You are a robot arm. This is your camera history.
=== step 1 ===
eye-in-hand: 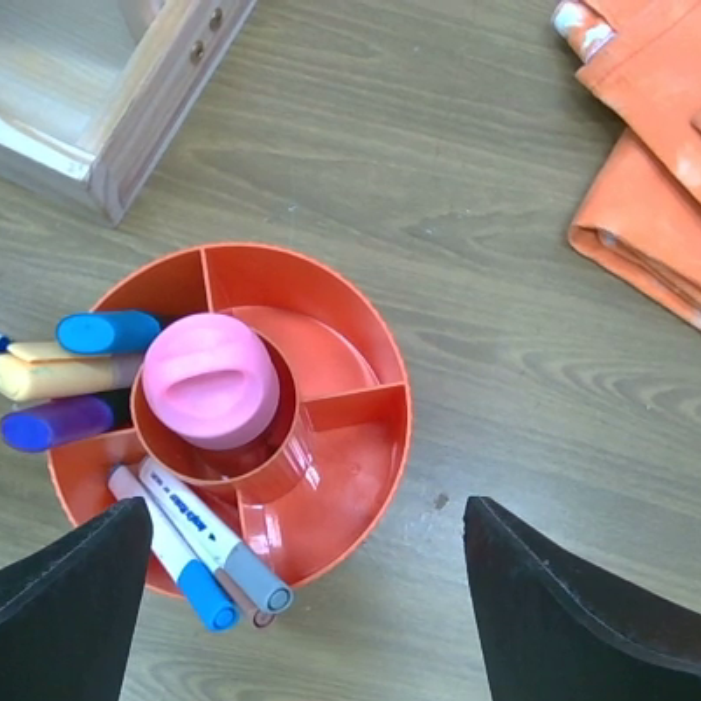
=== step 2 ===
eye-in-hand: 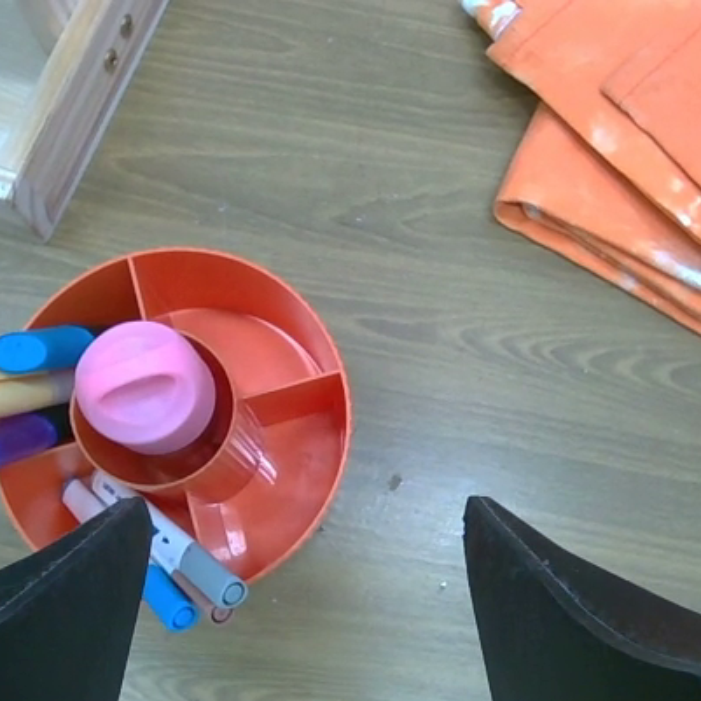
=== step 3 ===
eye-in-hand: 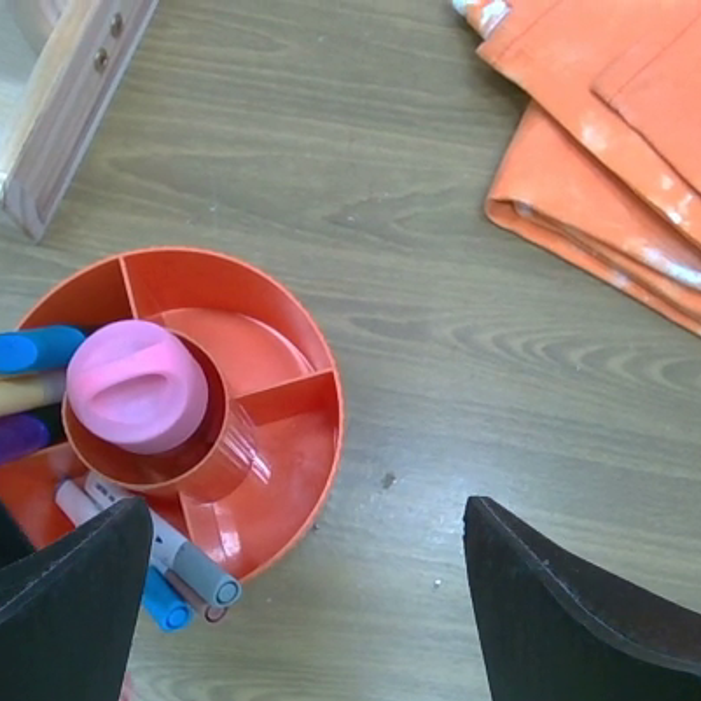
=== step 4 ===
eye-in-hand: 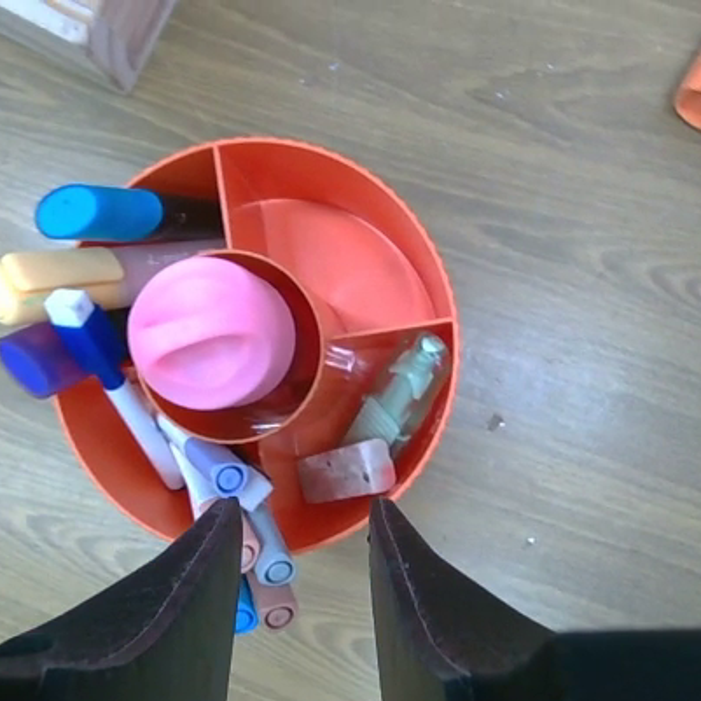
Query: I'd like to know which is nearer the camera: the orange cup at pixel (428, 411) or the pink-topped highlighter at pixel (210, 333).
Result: That would be the pink-topped highlighter.
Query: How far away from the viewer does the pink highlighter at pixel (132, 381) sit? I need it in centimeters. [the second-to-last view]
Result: Somewhere near 21.7 centimeters.
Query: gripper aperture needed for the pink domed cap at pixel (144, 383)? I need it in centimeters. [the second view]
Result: Maybe 4.7 centimeters.
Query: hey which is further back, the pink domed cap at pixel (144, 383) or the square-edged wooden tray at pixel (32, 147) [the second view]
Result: The farther one is the square-edged wooden tray.
